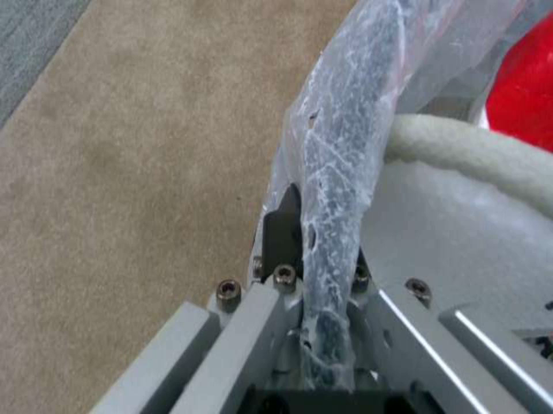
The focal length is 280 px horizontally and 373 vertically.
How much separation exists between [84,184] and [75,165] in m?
0.03

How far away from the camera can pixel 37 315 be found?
14.79 inches

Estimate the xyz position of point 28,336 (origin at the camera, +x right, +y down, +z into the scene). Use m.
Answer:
(-0.328, 0.127, 0.366)

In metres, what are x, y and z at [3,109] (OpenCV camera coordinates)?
(-0.471, -0.128, 0.477)

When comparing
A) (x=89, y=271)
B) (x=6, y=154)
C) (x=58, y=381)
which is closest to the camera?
(x=58, y=381)

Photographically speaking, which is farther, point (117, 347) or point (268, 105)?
point (268, 105)

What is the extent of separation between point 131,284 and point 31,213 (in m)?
0.18

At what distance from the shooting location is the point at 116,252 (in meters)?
0.42

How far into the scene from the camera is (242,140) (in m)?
0.51

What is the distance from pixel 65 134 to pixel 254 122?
1.066 ft

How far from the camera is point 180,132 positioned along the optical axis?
1.643 ft

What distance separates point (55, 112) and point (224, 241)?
0.35 m

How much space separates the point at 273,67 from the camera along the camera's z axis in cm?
57.7

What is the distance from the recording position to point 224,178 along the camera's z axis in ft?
1.58

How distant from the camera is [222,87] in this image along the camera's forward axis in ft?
1.79

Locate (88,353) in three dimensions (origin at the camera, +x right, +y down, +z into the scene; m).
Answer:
(-0.250, 0.145, 0.368)

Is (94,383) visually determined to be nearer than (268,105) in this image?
Yes

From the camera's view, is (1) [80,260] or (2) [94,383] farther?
(1) [80,260]

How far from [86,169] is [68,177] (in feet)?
0.09

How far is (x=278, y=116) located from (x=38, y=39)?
481mm

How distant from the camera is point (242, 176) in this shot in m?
0.48

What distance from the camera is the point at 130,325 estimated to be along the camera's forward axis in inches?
15.20

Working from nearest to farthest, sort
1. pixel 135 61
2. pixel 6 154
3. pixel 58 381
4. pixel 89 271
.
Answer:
pixel 58 381, pixel 89 271, pixel 6 154, pixel 135 61
